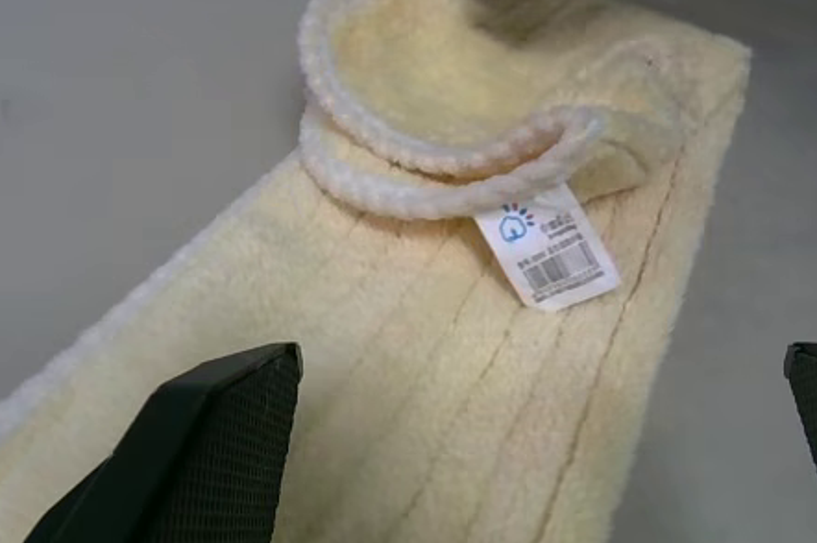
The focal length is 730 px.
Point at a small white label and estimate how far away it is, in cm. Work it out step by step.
Position in the image: (553, 248)
Opposite edges: (522, 204), (578, 302)
Apparent size = sqrt((578 - 522)^2 + (302 - 204)^2) = 113 px
Actual size ≈ 2.7 cm
Depth = focal length * actual size / apparent size = 730 * 2.7 / 113 = 17.4 cm
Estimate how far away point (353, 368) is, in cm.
15.7
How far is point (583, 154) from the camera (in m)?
0.171
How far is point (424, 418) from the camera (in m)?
0.153
